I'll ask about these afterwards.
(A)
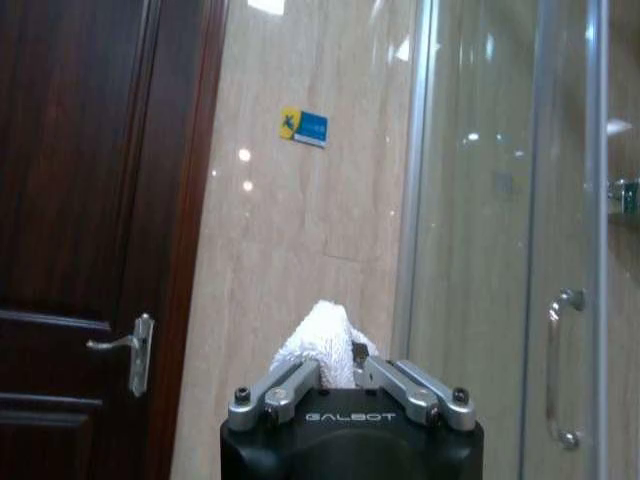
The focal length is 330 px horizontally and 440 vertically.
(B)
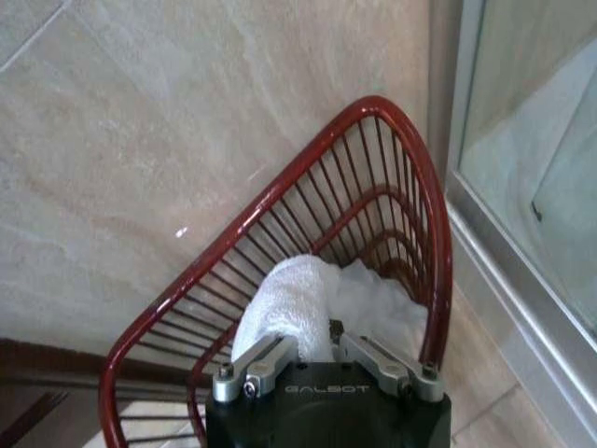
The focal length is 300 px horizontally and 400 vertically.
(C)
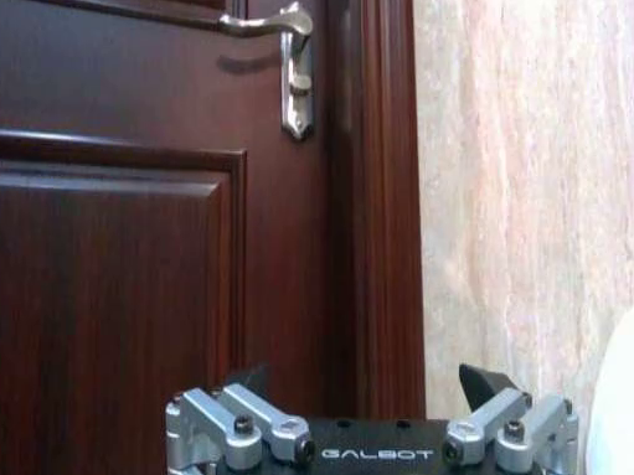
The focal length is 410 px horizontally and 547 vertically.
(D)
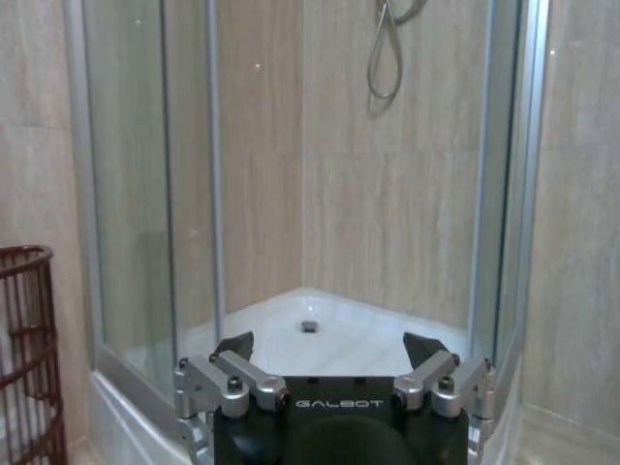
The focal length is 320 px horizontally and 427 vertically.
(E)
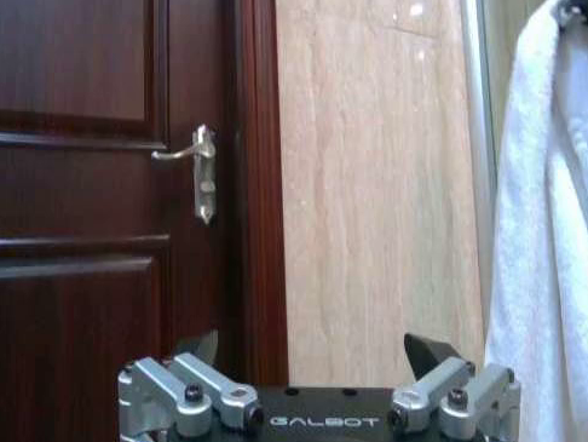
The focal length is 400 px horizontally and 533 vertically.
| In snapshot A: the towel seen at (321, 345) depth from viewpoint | 0.177 m |
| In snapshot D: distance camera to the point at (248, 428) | 0.124 m |
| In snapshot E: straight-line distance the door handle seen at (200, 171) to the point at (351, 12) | 0.418 m |
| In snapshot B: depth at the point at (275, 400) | 0.122 m |
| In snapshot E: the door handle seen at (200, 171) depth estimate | 0.794 m |
